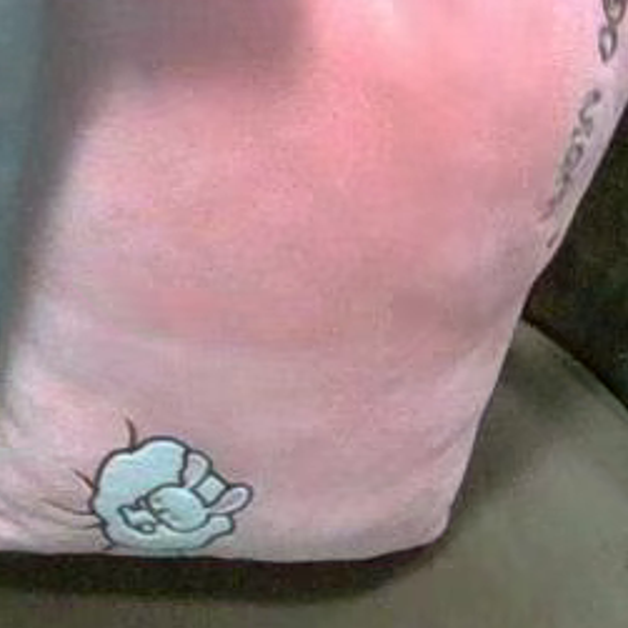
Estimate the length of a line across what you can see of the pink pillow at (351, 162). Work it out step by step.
Actual size ≈ 23.9 cm
Opposite edges: (46, 108), (578, 202)
Apparent size = sqrt((578 - 46)^2 + (202 - 108)^2) = 540 px
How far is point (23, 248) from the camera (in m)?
0.46
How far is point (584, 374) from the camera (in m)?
0.72
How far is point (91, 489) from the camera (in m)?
0.48
